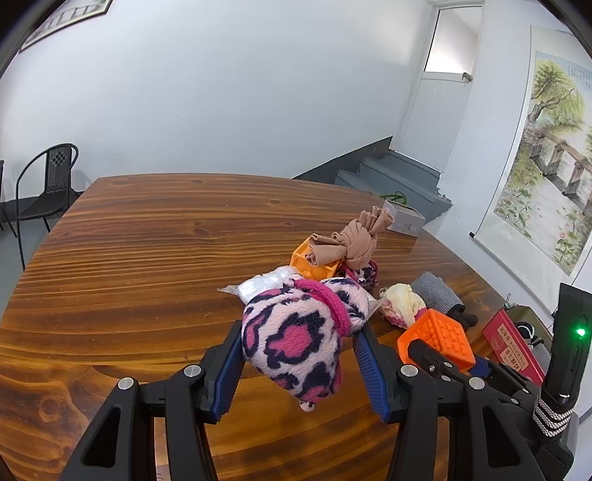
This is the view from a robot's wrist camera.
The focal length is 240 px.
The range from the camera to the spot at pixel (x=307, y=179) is 208 centimeters.
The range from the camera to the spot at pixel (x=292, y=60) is 145 centimeters.
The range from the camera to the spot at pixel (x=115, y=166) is 142 centimeters.
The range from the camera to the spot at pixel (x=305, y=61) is 148 centimeters.
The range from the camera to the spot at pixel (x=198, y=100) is 143 centimeters.
